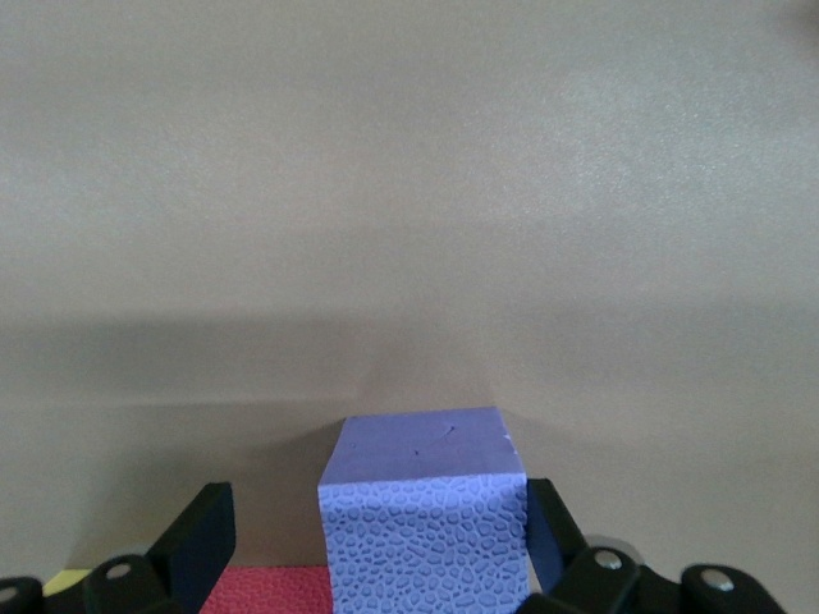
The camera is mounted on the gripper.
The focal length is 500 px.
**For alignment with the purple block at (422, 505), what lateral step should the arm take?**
1.3 centimetres right

